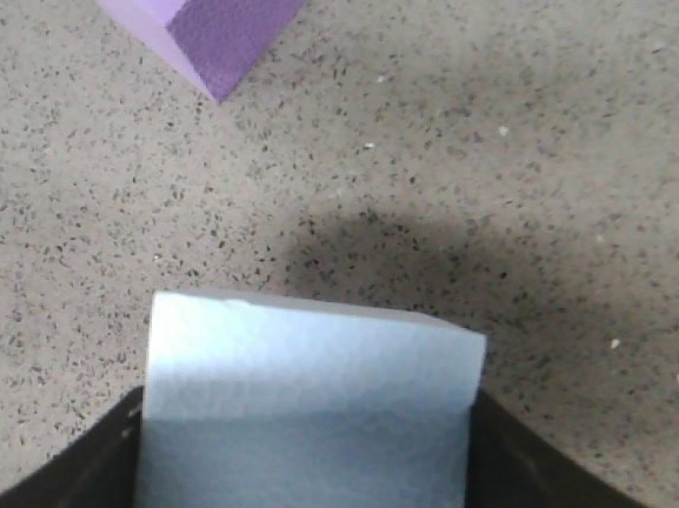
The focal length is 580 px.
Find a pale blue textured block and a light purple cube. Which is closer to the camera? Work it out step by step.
Pale blue textured block: pixel (306, 422), depth ≈ 9.8 cm
Light purple cube: pixel (212, 40), depth ≈ 18.3 cm
Depths: 9.8 < 18.3
Answer: pale blue textured block
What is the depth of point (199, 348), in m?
0.099
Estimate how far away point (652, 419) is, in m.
0.194
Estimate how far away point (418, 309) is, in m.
0.204
